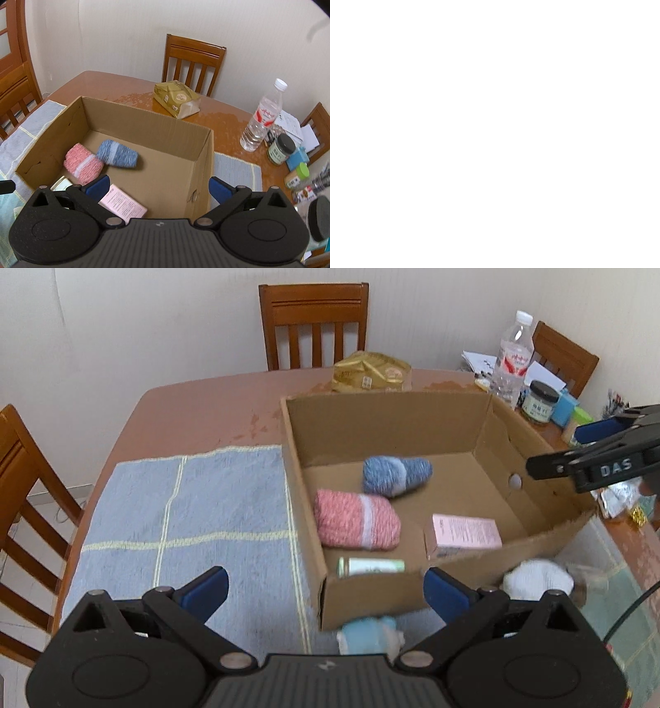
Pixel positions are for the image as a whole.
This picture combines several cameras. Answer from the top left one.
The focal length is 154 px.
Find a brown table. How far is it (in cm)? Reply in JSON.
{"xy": [223, 115], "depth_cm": 48.4}
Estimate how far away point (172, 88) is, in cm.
42.9
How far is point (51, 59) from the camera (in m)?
1.184
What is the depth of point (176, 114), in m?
0.425
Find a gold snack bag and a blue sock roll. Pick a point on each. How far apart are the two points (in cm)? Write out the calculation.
Gold snack bag: pixel (175, 99), depth ≈ 41.4 cm
Blue sock roll: pixel (117, 153), depth ≈ 28.0 cm
Difference in the image plane ≈ 18.7 cm
Depth difference = 41.4 - 28.0 = 13.4 cm
Straight-line distance = √(difference in the image plane² + depth difference²) = √(18.7² + 13.4²) = 23.0 cm
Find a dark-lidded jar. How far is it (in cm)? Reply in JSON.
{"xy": [280, 150], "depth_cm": 33.2}
